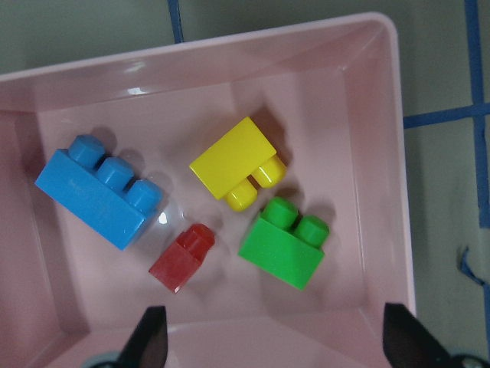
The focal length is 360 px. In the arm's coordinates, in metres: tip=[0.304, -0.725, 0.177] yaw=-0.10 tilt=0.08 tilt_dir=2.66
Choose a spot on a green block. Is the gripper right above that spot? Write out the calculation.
Green block: at (285, 249)
Going straight down, the gripper lands at: (273, 241)
Gap right in the picture ≈ 0.010 m
Gap up in the picture ≈ -0.007 m
Picture right, in the arm's axes = (cos(yaw), sin(yaw)) = (cos(-0.10), sin(-0.10)) = (0.995, -0.100)
Picture up, in the arm's axes = (-sin(yaw), cos(yaw)) = (0.100, 0.995)
Move = gap right · picture right + gap up · picture up = 0.010 · (0.995, -0.100) + (-0.007) · (0.100, 0.995) = (0.009, -0.008) m
New position = tip + move = (0.304, -0.725) + (0.009, -0.008) = (0.313, -0.733) m
Length of the move = √(0.009² + (-0.008)²) = 0.012 m
Lined up (within 0.02 m)? 0.012 < 0.02, so yes
